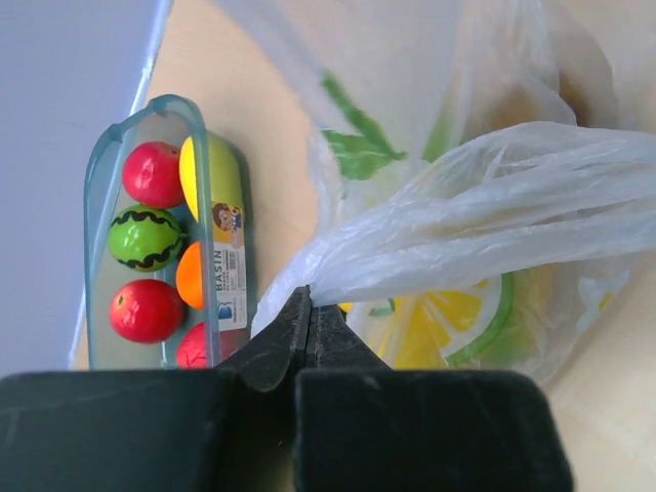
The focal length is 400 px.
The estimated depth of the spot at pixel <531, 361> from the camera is 268 mm.
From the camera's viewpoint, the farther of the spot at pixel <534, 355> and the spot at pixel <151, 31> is the spot at pixel <151, 31>.
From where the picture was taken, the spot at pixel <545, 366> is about 264 mm away.
